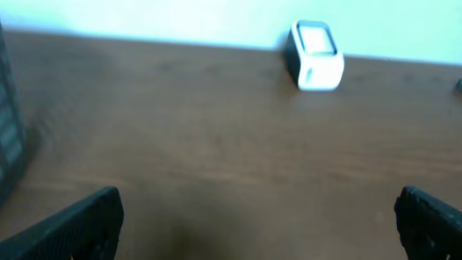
In this image, the depth of the grey basket at (0,136) is roughly 0.252 m.
Measured sideways from the fingers, the position of the grey basket at (0,136) is 0.229 m to the left.
